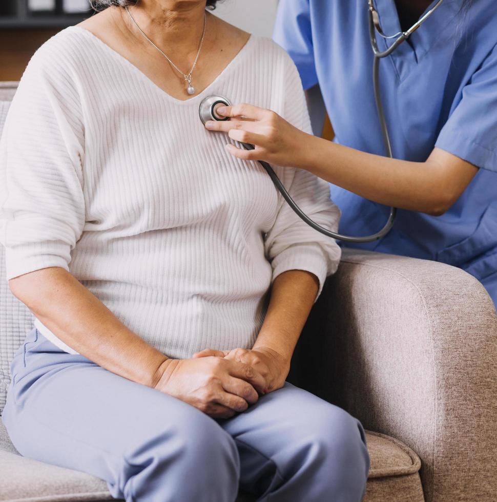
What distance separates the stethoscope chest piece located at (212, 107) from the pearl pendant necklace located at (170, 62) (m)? 0.09 m
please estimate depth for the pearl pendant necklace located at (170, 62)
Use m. 1.46 m
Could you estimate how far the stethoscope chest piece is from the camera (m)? 1.44 m
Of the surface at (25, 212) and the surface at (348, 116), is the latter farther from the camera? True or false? true
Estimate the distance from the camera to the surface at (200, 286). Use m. 1.39 m
